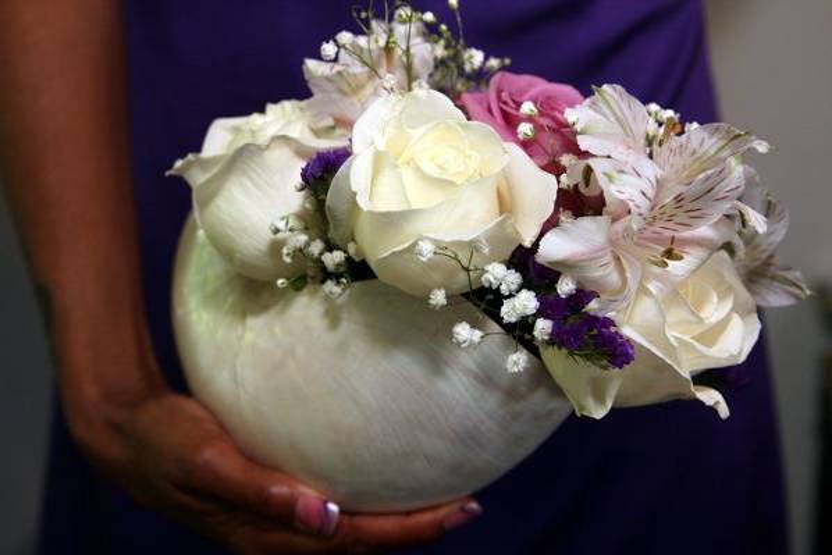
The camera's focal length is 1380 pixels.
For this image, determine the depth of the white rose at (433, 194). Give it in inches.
19.4 in.
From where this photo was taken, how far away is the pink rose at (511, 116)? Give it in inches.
20.7 in.
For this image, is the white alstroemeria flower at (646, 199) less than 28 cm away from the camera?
Nope.
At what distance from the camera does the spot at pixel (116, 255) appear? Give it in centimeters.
69.0 cm.
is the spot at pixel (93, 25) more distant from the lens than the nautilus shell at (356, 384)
Yep.
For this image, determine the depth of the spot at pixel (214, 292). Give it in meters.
0.607 m.
